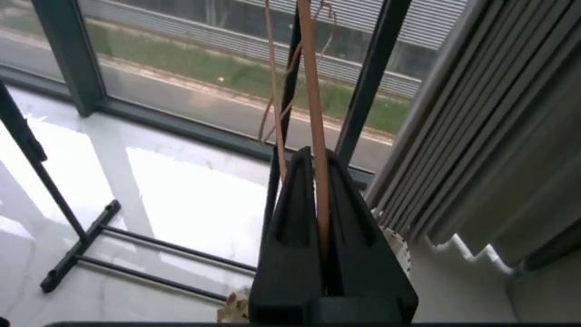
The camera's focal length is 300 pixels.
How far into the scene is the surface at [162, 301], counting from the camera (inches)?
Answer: 41.4 in
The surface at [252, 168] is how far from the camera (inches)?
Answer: 61.4 in
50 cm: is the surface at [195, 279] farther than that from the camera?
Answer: yes
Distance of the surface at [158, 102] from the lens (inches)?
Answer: 65.5 in
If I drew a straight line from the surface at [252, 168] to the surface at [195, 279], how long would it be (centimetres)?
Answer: 62.7 cm
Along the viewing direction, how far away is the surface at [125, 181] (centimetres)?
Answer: 139.2 cm
